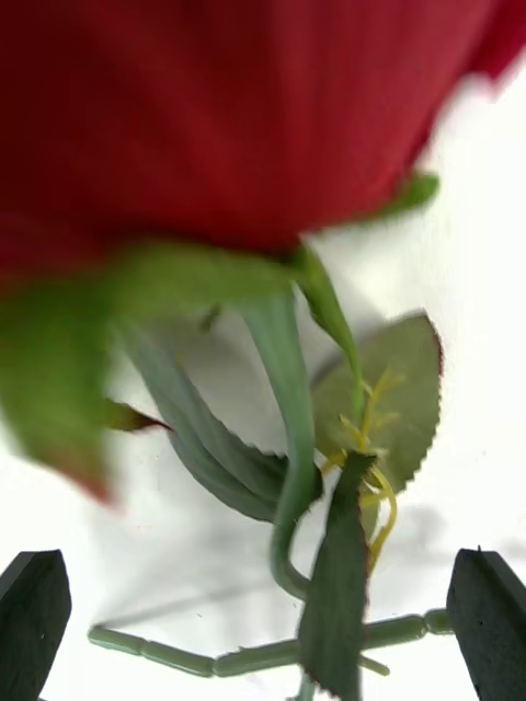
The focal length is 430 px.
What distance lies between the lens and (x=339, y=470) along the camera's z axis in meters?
0.116

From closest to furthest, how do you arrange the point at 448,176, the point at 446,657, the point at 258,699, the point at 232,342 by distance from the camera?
the point at 448,176 < the point at 232,342 < the point at 446,657 < the point at 258,699

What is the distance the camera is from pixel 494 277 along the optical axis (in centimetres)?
9.0

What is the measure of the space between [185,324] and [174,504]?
2.37 inches

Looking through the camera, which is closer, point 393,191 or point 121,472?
point 393,191

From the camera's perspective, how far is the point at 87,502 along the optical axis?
0.132 metres

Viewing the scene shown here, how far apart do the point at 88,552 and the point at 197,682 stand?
0.286ft

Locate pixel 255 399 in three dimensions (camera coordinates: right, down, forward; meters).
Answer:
(-0.001, 0.012, 0.110)

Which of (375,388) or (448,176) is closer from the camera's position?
(448,176)

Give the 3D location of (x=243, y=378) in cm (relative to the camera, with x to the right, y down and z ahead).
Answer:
(-0.4, 0.7, 10.7)

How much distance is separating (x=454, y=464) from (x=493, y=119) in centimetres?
8.2

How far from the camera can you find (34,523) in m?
0.138

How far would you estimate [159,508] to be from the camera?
0.429 feet

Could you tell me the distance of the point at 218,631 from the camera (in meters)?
0.160

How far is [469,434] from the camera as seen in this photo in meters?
0.110

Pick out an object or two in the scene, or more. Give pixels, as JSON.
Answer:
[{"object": "bloom", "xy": [220, 121]}]

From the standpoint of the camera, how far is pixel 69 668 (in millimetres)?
181
